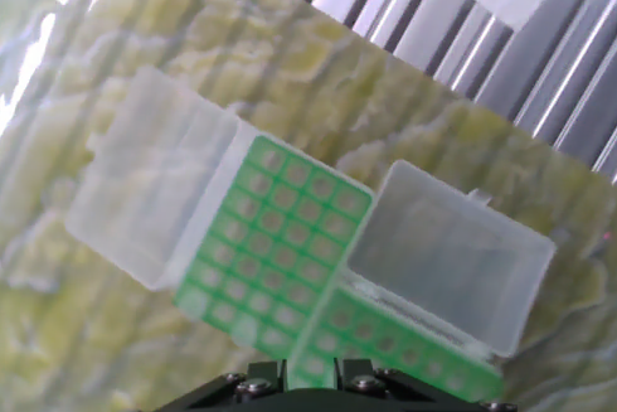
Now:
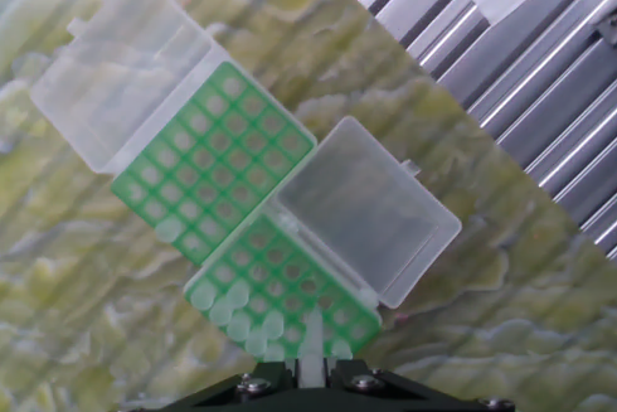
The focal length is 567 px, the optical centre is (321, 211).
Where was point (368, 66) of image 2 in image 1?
[398, 104]
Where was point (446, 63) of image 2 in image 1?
[479, 81]
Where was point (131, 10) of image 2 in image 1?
[147, 115]
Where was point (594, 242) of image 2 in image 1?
out of view
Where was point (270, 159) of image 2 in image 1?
[329, 224]
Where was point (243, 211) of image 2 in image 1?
[317, 289]
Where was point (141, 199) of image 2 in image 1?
[207, 306]
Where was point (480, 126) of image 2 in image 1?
[532, 135]
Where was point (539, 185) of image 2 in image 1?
[614, 180]
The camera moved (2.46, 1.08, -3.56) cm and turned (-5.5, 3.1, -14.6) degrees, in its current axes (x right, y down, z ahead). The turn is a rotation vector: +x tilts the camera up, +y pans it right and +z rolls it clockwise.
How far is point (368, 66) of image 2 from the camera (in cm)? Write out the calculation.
Match in image 1: (398, 104)
Lens distortion: small
Corrected for the turn = (398, 104) rotated by (5.5, -3.1, 14.6) degrees = (400, 68)
Disparity in x = 400 − 368 = 32 px
Pixels from centre = 400 − 321 = 79 px
Depth = (focal length × move right − pixels from centre × move ahead) / disparity = (567 × 2.46 − 79 × (-3.56)) / 32 = (1394.82 − (-281.24)) / 32 = 1676.06 / 32 = 52.4 cm
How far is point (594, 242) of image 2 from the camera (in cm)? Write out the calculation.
Match in image 1: out of view, so can't triangulate
Depth by eye ≈ 54.8 cm
